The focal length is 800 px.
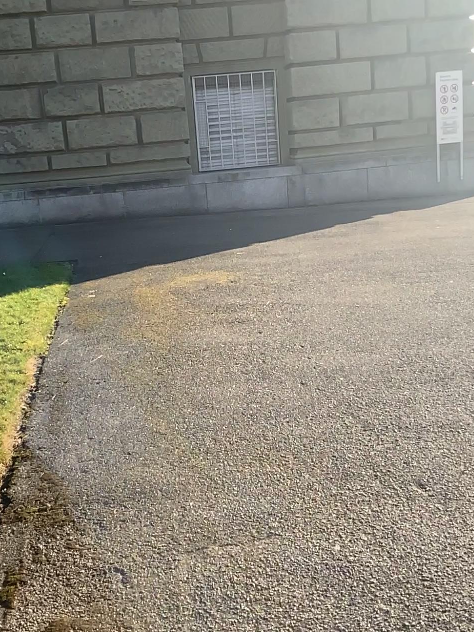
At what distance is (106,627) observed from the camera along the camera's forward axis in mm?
2371

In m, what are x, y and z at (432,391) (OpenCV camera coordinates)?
(0.96, 0.37, 3.98)

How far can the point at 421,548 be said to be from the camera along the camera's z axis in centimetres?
268

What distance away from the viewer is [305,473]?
3244 mm

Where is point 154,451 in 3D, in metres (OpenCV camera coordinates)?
(-0.36, 0.60, 3.53)

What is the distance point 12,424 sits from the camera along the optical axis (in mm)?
3826

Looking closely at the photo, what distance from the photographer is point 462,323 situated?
4.96 metres

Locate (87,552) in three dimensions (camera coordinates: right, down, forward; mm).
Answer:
(-521, 822, 2772)

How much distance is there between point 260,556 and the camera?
2.69 metres

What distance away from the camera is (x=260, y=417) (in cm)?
382

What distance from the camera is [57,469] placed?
3403 millimetres

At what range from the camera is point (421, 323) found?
16.5 ft

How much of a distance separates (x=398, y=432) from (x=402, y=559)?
3.25 ft
